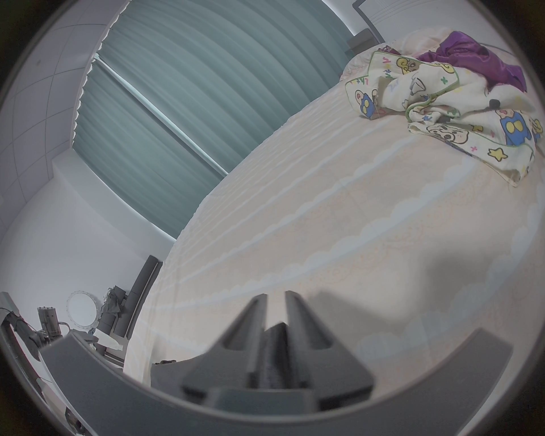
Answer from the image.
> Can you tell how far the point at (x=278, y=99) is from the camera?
40.8 inches.
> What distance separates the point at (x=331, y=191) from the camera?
6.6 inches.
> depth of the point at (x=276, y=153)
18.6 inches.
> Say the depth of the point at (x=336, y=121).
11.5 inches.
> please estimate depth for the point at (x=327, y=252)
4.9 inches.
